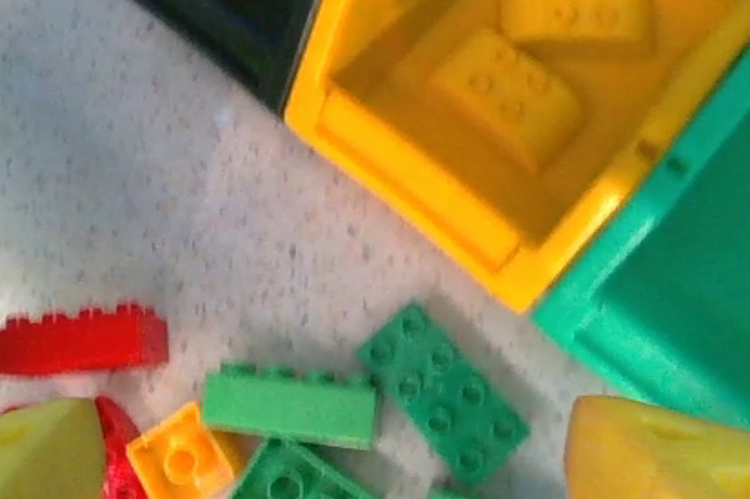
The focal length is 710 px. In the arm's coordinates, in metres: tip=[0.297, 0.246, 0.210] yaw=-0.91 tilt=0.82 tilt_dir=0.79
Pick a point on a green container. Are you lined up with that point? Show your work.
Green container: pixel (738, 298)
Going straight down, the gripper lands at: (403, 433)
Offset right in the picture ≈ 0.130 m
Offset up in the picture ≈ 0.046 m
Picture right, in the arm's axes = (cos(yaw), sin(yaw)) = (cos(-0.91), sin(-0.91)) = (0.614, -0.790)
Picture up, in the arm's axes = (-sin(yaw), cos(yaw)) = (0.790, 0.614)
Move = offset right × picture right + offset up × picture up = 0.130 × (0.614, -0.790) + 0.046 × (0.790, 0.614) = (0.116, -0.074) m
Target = tip + move = (0.297, 0.246) + (0.116, -0.074) = (0.413, 0.172) m
Distance to move = √(0.116² + (-0.074)²) = 0.138 m
Lined up (within 0.02 m)? 0.138 ≥ 0.02, so no
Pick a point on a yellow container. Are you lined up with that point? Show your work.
Yellow container: pixel (520, 40)
Going straight down, the gripper lands at: (403, 433)
Offset right in the picture ≈ 0.058 m
Offset up in the picture ≈ 0.154 m
Picture right, in the arm's axes = (cos(yaw), sin(yaw)) = (cos(-0.91), sin(-0.91)) = (0.614, -0.790)
Picture up, in the arm's axes = (-sin(yaw), cos(yaw)) = (0.790, 0.614)
Move = offset right × picture right + offset up × picture up = 0.058 × (0.614, -0.790) + 0.154 × (0.790, 0.614) = (0.157, 0.049) m
Target = tip + move = (0.297, 0.246) + (0.157, 0.049) = (0.454, 0.295) m
Distance to move = √(0.157² + 0.049²) = 0.164 m
Lined up (within 0.02 m)? 0.164 ≥ 0.02, so no
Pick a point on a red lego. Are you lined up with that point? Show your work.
Red lego: pixel (124, 336)
Going straight down, the gripper lands at: (403, 433)
Offset right in the picture ≈ -0.104 m
Offset up in the picture ≈ 0.036 m
Picture right, in the arm's axes = (cos(yaw), sin(yaw)) = (cos(-0.91), sin(-0.91)) = (0.614, -0.790)
Picture up, in the arm's axes = (-sin(yaw), cos(yaw)) = (0.790, 0.614)
Move = offset right × picture right + offset up × picture up = -0.104 × (0.614, -0.790) + 0.036 × (0.790, 0.614) = (-0.035, 0.104) m
Target = tip + move = (0.297, 0.246) + (-0.035, 0.104) = (0.262, 0.350) m
Distance to move = √((-0.035)² + 0.104²) = 0.110 m
Lined up (within 0.02 m)? 0.110 ≥ 0.02, so no
